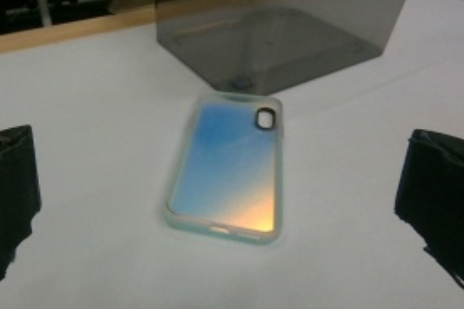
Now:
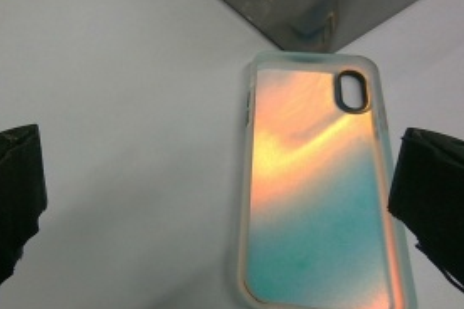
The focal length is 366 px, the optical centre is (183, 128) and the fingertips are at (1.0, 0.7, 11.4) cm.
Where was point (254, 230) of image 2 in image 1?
[181, 179]
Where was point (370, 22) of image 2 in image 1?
[283, 82]
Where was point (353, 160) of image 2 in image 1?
[258, 154]
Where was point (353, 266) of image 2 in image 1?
[245, 203]
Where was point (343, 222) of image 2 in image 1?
[244, 182]
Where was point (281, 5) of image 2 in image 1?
[226, 70]
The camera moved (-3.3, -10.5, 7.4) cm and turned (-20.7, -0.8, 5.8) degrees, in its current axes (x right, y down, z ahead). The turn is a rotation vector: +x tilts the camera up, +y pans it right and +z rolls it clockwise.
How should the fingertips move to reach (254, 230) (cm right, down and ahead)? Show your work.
Match in image 1: (181, 179)
Lens distortion: small
Corrected for the turn = (181, 179) rotated by (20.7, 0.8, -5.8) degrees = (185, 45)
Disparity in y = 45 - 230 = -185 px
Pixels from centre = 45 - 128 = -83 px
Depth = (focal length * move down - pixels from centre * move ahead) / disparity = (366 * (-10.5) - (-83) * 7.4) / (-185) = (-3843 - (-614.2)) / (-185) = -3228.8 / (-185) = 17.5 cm
Right of the camera = (x - centre x) * depth / focal length = (254 - 183) * 17.5 / 366 = 3.4 cm
Down from the camera = (y - centre y) * depth / focal length = (230 - 128) * 17.5 / 366 = 4.9 cm
From the fingertips = (right, down, depth) - fingertips = (3.4, 4.9, 17.5) - (1.0, 0.7, 11.4) = (2.4, 4.2, 6.1) cm
If I closed now, would that point be between the fingertips? no
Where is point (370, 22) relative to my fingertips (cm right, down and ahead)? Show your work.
Match in image 1: (283, 82)
Lens distortion: small
Corrected for the turn = (283, 82) rotated by (20.7, 0.8, -5.8) degrees = (289, -78)
Disparity in y = -78 - 22 = -100 px
Pixels from centre = -78 - 128 = -206 px
Depth = (focal length * move down - pixels from centre * move ahead) / disparity = (366 * (-10.5) - (-206) * 7.4) / (-100) = (-3843 - (-1524.4)) / (-100) = -2318.6 / (-100) = 23.2 cm
Right of the camera = (x - centre x) * depth / focal length = (370 - 183) * 23.2 / 366 = 11.9 cm
Down from the camera = (y - centre y) * depth / focal length = (22 - 128) * 23.2 / 366 = -6.7 cm
From the fingertips = (right, down, depth) - fingertips = (11.9, -6.7, 23.2) - (1.0, 0.7, 11.4) = (10.9, -7.4, 11.8) cm
If I closed now, would that point be between the fingertips? no
